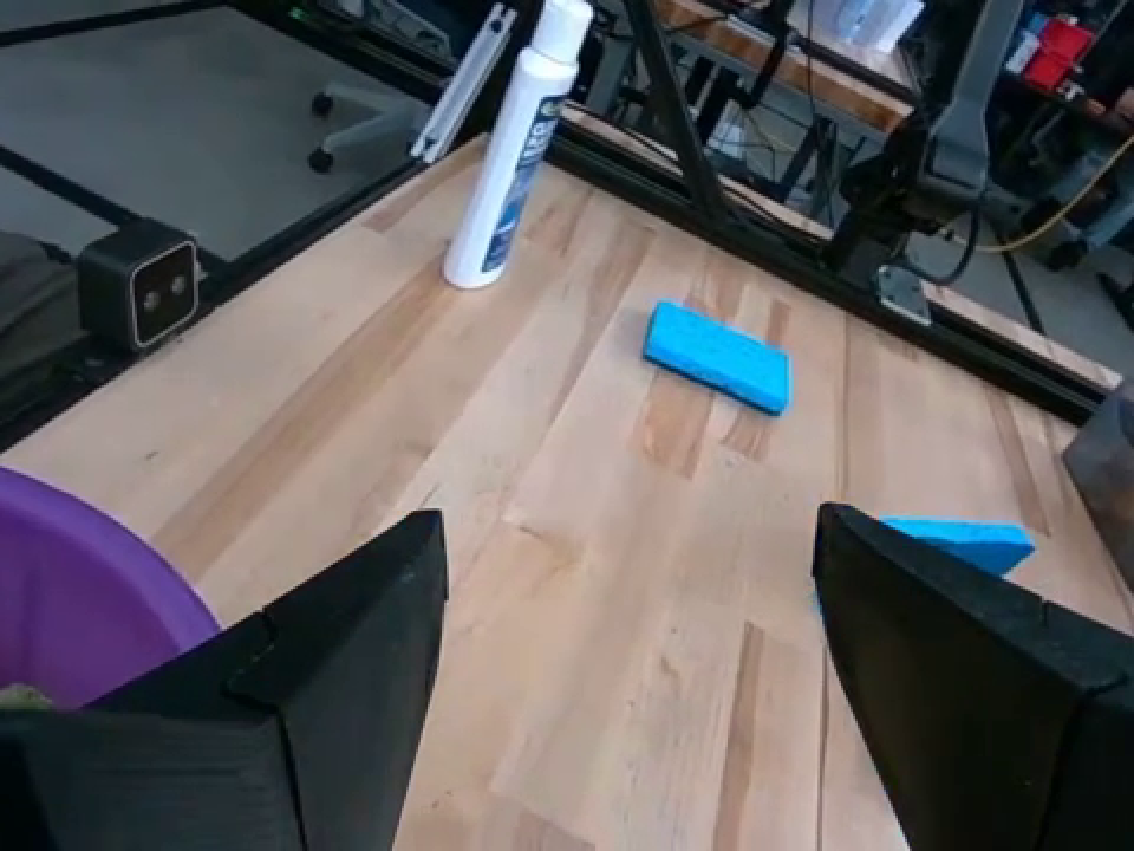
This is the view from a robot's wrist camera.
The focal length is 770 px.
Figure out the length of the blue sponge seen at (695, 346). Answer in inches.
Maybe 4.1 in.

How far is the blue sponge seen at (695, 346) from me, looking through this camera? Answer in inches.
Estimated at 20.8 in.

